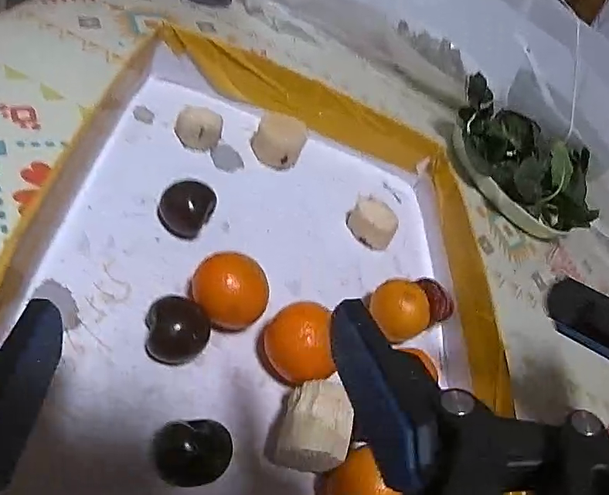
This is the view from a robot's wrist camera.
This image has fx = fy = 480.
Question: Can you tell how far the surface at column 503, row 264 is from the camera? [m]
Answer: ~0.371 metres.

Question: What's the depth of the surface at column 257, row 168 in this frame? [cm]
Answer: ~28.7 centimetres.

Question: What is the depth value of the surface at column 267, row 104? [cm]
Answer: ~31.5 centimetres.

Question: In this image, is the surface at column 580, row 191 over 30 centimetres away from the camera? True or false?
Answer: True.

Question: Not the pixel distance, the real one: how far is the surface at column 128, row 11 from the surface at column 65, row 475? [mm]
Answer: ~356 millimetres.

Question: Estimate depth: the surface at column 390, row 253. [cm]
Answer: ~29.9 centimetres.

